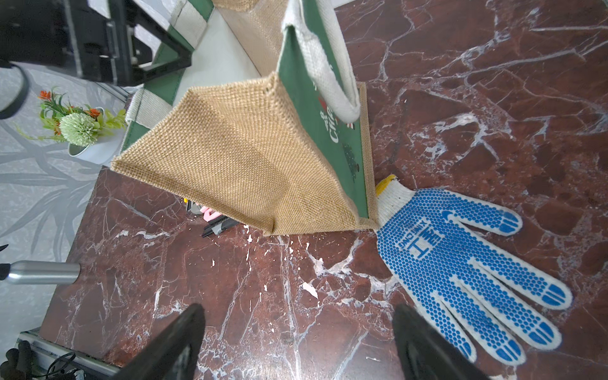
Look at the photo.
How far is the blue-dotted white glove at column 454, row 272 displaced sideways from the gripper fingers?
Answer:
Right: 18.4cm.
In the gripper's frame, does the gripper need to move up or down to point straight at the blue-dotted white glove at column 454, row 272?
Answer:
Down.
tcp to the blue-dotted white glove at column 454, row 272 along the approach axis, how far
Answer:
12.2cm.
